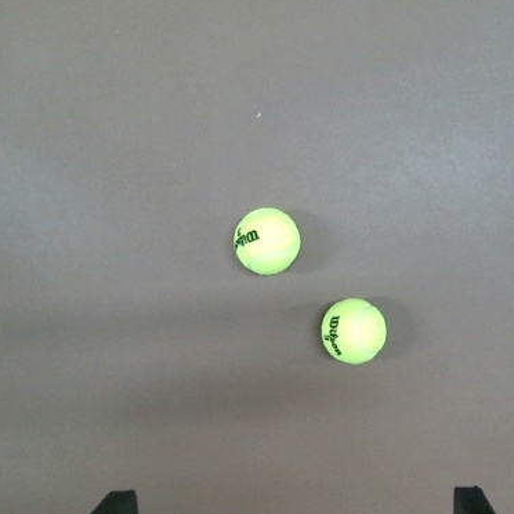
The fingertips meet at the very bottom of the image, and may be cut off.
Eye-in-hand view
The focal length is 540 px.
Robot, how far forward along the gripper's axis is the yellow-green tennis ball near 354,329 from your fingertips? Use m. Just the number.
0.374

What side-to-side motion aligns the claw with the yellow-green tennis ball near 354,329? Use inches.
1.5 to the right

